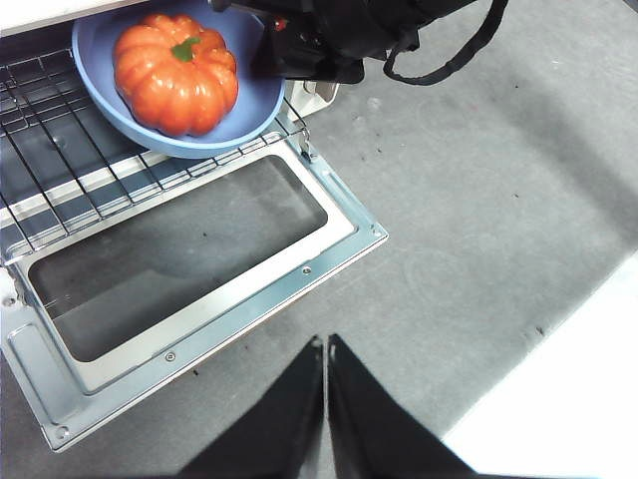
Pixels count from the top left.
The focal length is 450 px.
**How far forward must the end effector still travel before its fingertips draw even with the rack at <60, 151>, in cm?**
Looking down the gripper's axis, the fingertips are behind the rack at <60, 151> by 27.5 centimetres.

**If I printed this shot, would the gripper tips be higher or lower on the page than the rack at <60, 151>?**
The gripper tips are lower in the shot.

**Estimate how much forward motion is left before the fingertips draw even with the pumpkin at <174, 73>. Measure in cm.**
The fingertips would draw even with the pumpkin at <174, 73> after a forward move of 21.7 centimetres.

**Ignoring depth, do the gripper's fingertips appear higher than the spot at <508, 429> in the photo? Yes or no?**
Yes.

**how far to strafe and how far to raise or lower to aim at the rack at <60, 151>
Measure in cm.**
Depth aside, aligning with the rack at <60, 151> needs a move of 22.2 centimetres left and 0.8 centimetres up.

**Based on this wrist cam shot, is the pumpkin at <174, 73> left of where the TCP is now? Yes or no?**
yes

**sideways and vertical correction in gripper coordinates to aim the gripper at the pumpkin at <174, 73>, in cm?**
The sideways and vertical offset from the gripper's axis to the pumpkin at <174, 73> is 10.2 centimetres left and 6.9 centimetres up.

